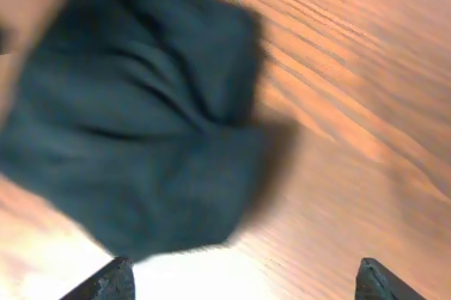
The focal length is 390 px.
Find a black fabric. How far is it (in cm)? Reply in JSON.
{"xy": [127, 141], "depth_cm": 26.6}
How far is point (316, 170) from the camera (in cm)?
28.9
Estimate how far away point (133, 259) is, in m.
0.27
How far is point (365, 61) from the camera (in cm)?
30.0
